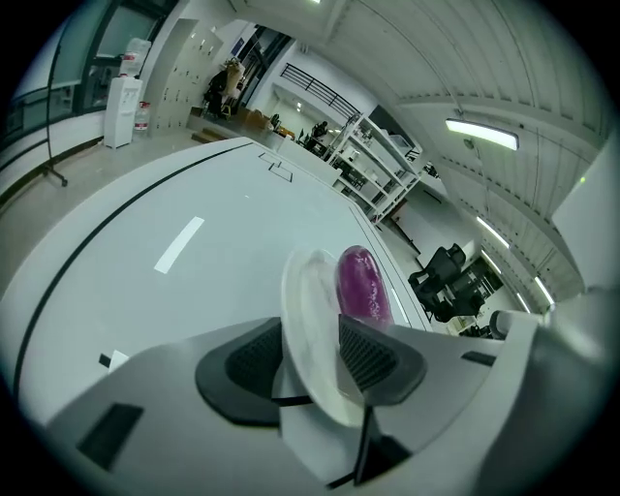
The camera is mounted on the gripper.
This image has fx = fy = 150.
What's the depth of pixel <253, 368> in this frame? -> Depth: 57 millimeters.
How far away does pixel <387, 367> sit from the point where this was shot? -> That's 48 millimeters.
Give an estimate of the distance between pixel <387, 367> and pixel <253, 368>. -> ~63 millimeters
